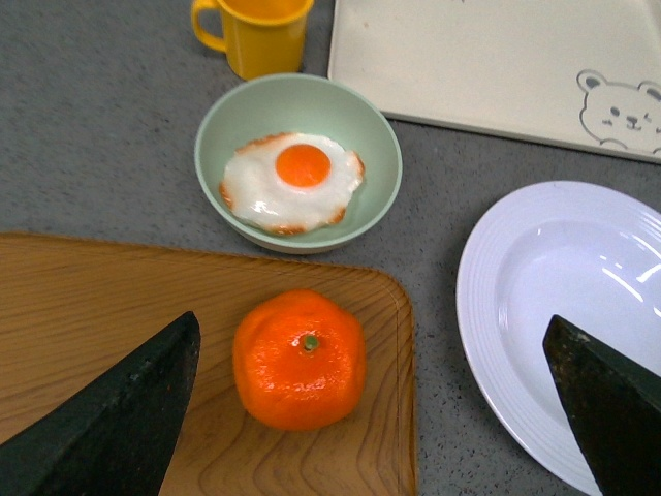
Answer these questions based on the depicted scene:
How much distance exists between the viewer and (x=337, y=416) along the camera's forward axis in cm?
20.7

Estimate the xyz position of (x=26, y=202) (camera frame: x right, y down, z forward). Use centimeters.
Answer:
(-21.2, -3.6, 28.5)

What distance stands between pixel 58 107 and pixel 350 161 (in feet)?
0.767

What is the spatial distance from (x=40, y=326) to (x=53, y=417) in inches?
8.63

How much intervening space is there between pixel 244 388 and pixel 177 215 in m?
0.147

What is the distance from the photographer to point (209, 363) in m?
0.248

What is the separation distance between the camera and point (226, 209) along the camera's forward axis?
271 mm

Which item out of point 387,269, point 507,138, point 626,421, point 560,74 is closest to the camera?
point 626,421

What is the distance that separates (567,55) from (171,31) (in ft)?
1.305

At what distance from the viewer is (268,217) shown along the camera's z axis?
0.905ft

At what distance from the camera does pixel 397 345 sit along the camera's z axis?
0.884 ft

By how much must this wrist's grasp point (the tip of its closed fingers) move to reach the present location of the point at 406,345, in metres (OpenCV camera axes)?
(0.040, 0.041, 0.168)

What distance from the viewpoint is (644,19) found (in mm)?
472

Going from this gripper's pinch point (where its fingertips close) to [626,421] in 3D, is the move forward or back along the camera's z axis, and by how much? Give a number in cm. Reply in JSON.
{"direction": "back", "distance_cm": 2.6}

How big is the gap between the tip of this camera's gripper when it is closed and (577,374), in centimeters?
4.6

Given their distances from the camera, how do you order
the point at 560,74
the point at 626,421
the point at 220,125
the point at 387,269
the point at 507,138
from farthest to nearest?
the point at 560,74, the point at 507,138, the point at 387,269, the point at 220,125, the point at 626,421

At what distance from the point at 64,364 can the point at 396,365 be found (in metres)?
0.198

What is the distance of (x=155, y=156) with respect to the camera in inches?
12.36

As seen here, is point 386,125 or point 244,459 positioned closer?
point 244,459

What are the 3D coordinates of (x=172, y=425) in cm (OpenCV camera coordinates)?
(-3.4, 3.7, 8.8)

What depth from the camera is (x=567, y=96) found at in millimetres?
405

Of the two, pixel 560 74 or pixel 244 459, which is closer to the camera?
pixel 244 459

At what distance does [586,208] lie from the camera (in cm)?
31.9

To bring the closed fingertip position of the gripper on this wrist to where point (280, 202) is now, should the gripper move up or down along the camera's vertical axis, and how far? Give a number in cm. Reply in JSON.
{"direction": "up", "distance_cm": 5.4}

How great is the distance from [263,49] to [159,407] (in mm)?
307

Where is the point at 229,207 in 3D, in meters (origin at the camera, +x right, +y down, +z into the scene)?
(-0.066, -0.031, 0.273)

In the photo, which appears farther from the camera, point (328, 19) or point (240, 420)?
point (328, 19)
